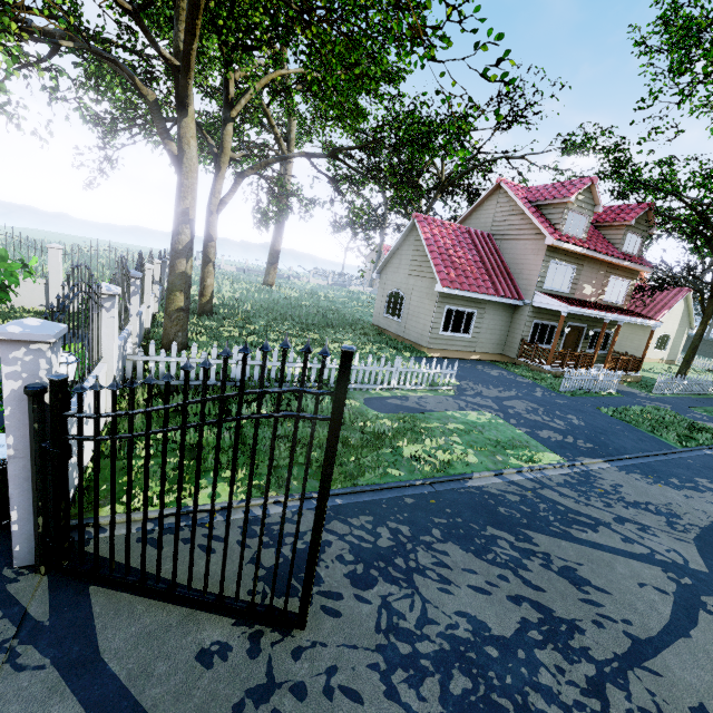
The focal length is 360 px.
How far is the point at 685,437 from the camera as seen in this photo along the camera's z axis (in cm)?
1221

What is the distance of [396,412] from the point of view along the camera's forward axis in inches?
381

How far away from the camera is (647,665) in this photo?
3.87 metres

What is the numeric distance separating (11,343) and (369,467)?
545 centimetres

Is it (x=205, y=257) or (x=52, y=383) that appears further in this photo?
(x=205, y=257)

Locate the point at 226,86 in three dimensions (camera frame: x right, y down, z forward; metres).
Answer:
(-4.85, -10.09, 13.32)

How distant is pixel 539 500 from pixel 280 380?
609cm

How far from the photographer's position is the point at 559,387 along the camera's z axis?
15.4m

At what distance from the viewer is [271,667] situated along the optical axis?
3229 mm

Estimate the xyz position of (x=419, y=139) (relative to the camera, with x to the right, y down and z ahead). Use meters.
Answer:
(2.51, -8.63, 14.20)

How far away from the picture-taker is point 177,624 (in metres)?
3.46

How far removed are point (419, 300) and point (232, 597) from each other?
15.8 metres

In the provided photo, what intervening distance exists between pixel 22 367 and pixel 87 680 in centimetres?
271

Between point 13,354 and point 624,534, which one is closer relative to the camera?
point 13,354

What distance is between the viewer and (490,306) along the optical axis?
59.1 feet

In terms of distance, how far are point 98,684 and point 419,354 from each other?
14.6 meters

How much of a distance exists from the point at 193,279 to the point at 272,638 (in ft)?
111

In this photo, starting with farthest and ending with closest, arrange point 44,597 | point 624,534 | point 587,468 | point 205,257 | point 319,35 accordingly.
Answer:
point 205,257 → point 319,35 → point 587,468 → point 624,534 → point 44,597

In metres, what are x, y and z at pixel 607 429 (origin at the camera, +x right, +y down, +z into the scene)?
(8.02, 2.33, 11.38)

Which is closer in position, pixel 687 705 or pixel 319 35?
pixel 687 705

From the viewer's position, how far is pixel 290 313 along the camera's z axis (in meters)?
21.3

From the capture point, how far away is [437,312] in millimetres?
16766

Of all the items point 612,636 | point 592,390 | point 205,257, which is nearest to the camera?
point 612,636
